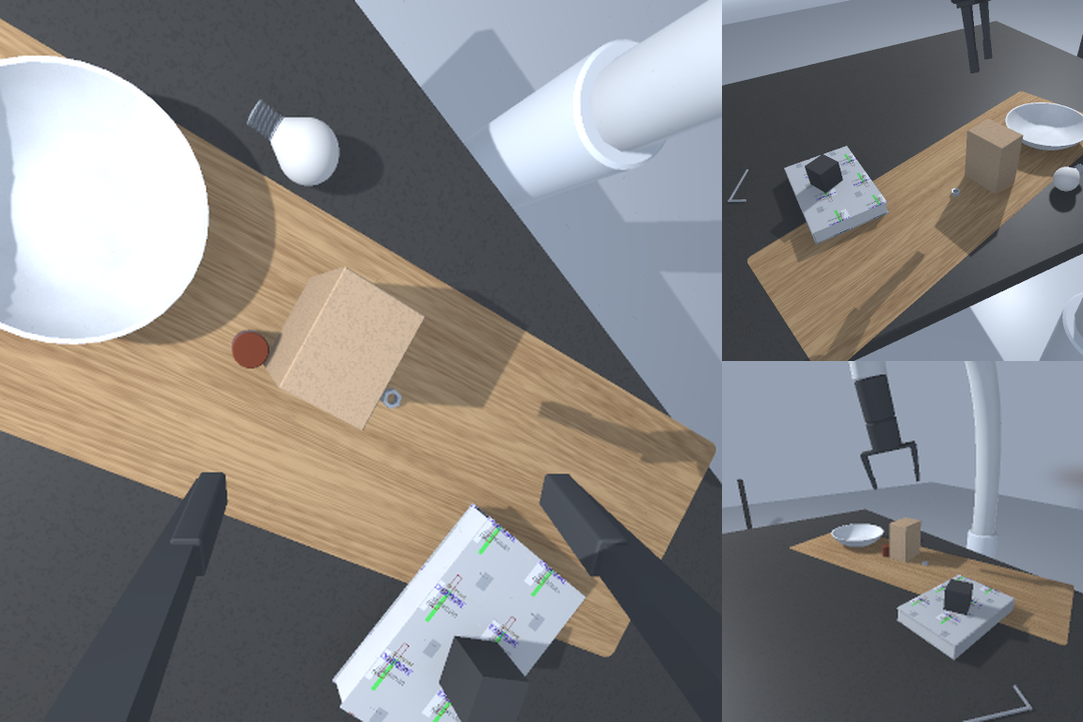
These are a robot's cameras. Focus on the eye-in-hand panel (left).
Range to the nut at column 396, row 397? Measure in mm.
335 mm
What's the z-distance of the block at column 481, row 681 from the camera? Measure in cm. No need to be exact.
31 cm
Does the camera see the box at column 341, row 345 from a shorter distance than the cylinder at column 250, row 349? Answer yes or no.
Yes
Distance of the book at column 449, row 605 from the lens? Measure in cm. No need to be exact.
35 cm
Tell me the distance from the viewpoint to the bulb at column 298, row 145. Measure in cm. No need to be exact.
26 cm
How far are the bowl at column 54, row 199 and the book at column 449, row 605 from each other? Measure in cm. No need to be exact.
39 cm
